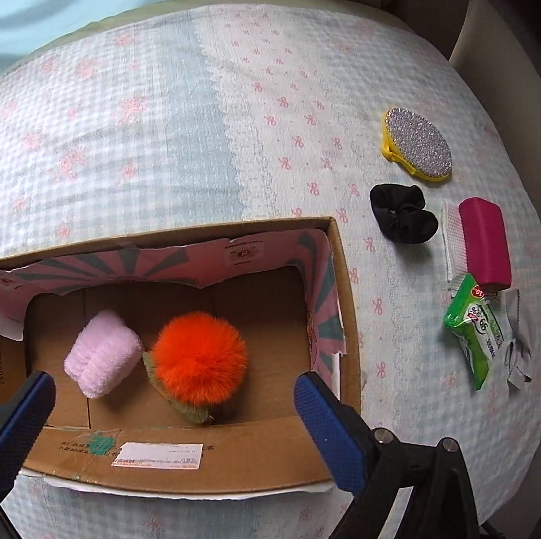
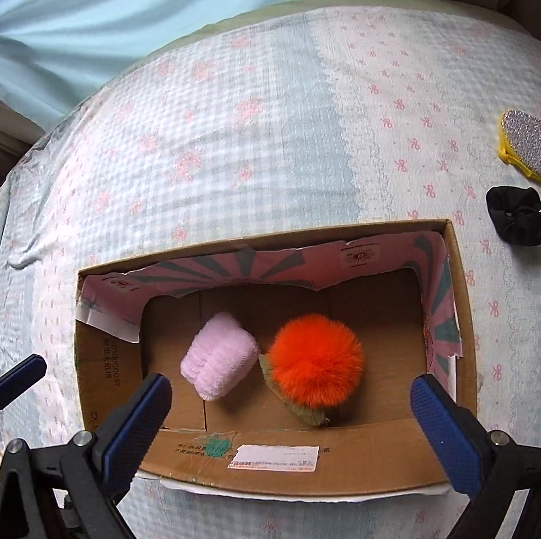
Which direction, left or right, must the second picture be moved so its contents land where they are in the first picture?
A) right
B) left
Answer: B)
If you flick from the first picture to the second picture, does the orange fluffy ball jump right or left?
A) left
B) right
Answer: B)
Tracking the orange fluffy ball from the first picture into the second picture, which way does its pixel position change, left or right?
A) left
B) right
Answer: B)
